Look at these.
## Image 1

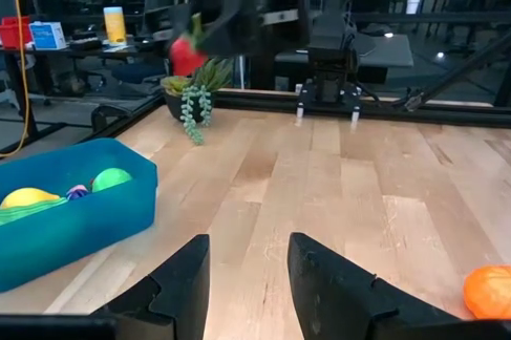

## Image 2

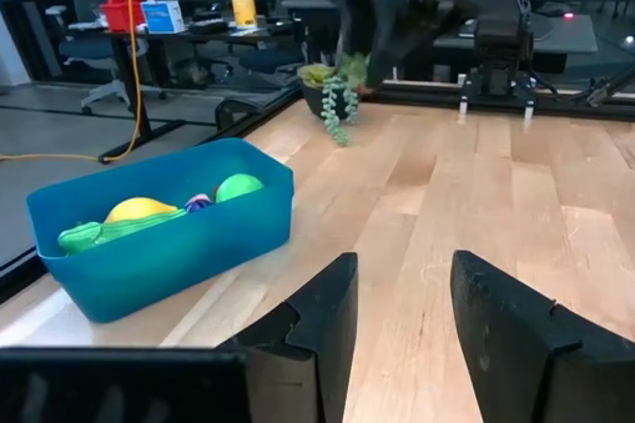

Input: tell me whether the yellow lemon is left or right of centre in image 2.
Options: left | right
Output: left
